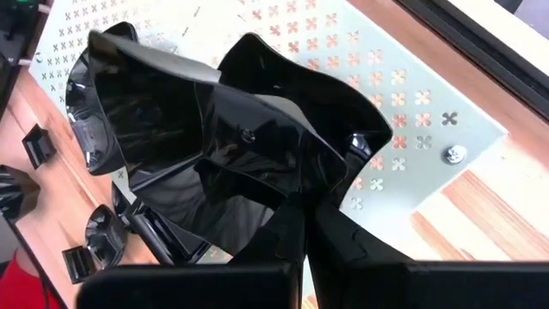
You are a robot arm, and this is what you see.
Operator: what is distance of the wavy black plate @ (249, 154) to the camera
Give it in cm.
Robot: 11
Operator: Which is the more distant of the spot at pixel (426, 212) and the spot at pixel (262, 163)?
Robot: spot at pixel (426, 212)
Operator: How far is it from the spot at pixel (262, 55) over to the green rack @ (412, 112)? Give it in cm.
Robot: 8
